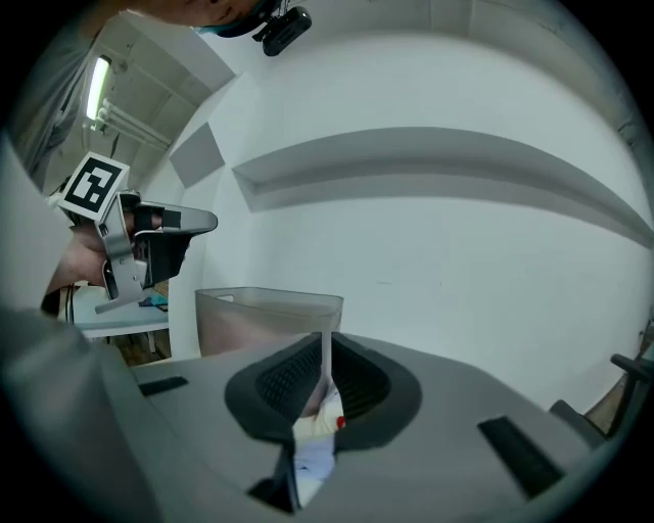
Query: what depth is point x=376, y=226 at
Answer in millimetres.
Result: 488 millimetres from the camera.
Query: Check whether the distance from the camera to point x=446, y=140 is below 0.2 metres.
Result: no
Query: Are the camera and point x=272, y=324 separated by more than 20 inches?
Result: no
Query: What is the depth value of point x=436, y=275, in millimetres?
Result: Its depth is about 413 millimetres.
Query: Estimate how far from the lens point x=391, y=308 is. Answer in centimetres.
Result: I'd say 44.3 centimetres.
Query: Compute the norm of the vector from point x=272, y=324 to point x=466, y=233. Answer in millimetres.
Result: About 593 millimetres apart.
